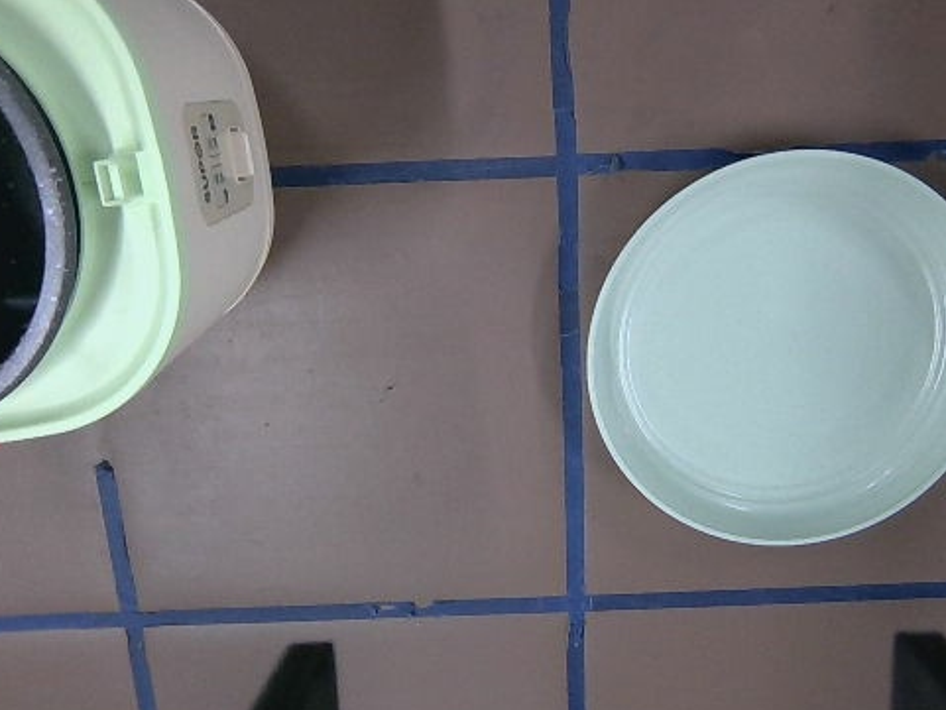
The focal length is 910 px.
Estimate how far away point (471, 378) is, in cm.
46.7
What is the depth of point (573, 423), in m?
0.474
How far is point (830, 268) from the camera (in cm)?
44.6
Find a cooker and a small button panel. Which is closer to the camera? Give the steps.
Cooker: pixel (146, 305), depth ≈ 29.0 cm
Small button panel: pixel (219, 170), depth ≈ 33.4 cm
Compare the depths: 29.0 < 33.4
Answer: cooker
